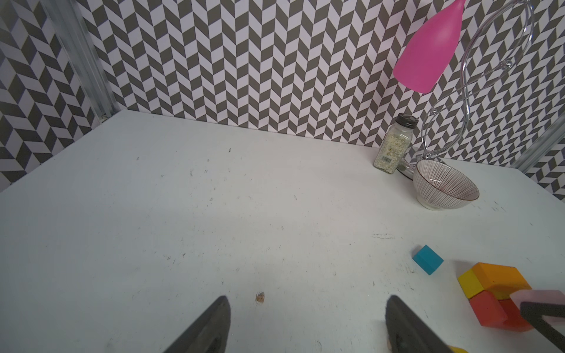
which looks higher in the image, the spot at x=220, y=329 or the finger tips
The finger tips
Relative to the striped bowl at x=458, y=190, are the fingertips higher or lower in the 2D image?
Lower
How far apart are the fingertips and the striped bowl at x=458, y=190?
435 mm
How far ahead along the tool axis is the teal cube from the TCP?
155 mm
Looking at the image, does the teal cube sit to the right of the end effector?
Yes
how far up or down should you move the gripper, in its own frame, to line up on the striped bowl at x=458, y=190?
Down: 83 mm
